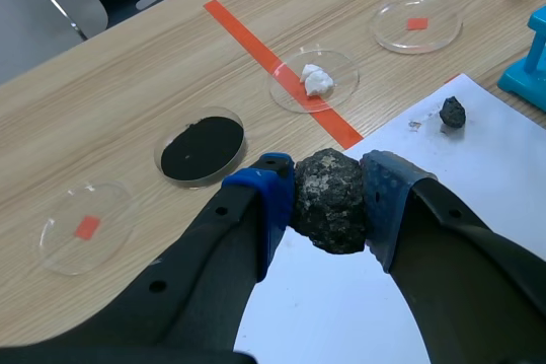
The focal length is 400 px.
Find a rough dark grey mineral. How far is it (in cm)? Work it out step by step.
Location: (328, 210)
Edges: (295, 201), (363, 201)
Apparent size = 363 - 295 = 68 px
Real size ≈ 2.2 cm
Distance from the camera = focal length · real size / apparent size = 400 · 2.2 / 68 = 12.9 cm
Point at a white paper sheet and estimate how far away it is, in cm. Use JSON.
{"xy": [328, 329], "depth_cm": 25.7}
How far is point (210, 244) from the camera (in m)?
0.088
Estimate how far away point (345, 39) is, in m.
0.424
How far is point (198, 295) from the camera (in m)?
0.078
